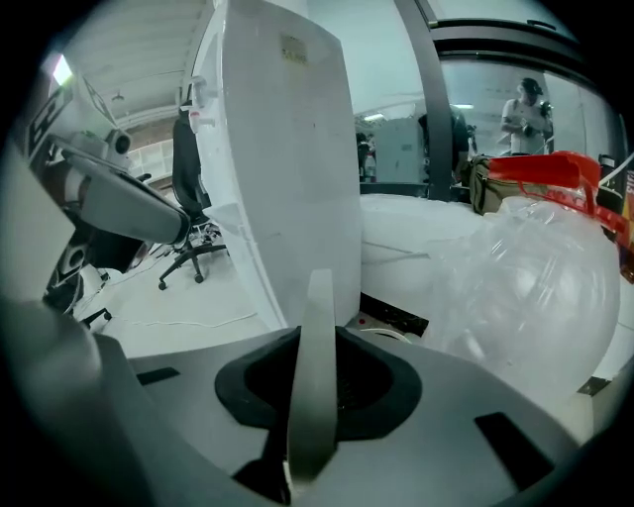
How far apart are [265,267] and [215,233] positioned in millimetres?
2147

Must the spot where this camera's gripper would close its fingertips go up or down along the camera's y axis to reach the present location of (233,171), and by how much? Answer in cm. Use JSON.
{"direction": "up", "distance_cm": 15.5}

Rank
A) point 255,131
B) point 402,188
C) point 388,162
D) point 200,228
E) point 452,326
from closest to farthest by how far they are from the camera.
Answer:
point 255,131 → point 452,326 → point 402,188 → point 388,162 → point 200,228

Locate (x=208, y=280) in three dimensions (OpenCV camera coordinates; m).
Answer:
(-0.772, 0.189, 0.883)

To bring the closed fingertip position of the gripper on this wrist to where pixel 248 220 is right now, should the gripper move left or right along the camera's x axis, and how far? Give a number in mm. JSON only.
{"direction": "left", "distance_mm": 90}

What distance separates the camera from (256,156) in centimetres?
16.9

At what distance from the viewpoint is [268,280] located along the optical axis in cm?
23.5

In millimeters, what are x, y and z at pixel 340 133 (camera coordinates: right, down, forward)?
(41, -249, 259)

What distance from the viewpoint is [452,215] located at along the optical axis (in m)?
0.288

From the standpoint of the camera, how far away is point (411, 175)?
59.7 cm

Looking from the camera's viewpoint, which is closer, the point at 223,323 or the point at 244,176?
the point at 244,176

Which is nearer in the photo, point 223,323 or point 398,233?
point 398,233

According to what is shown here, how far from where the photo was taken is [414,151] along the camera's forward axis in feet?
1.736

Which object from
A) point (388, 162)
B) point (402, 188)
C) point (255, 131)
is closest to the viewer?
point (255, 131)

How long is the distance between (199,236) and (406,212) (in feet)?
8.109

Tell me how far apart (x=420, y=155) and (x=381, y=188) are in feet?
0.791

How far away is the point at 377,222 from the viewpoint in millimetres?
371

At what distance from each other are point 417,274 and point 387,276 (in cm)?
8.8

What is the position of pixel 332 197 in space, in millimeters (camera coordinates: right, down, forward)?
(25, -115, 296)

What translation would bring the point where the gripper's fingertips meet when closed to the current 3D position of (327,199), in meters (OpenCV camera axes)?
(0.021, -0.161, 0.180)

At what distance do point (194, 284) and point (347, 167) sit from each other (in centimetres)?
116.6

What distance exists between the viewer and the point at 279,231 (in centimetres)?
22.7

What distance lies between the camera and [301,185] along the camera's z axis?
0.767ft

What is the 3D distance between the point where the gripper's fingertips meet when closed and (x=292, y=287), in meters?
0.177

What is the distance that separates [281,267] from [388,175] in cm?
74.0

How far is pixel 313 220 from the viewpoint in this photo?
27.4 cm

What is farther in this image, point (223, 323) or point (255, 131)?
point (223, 323)
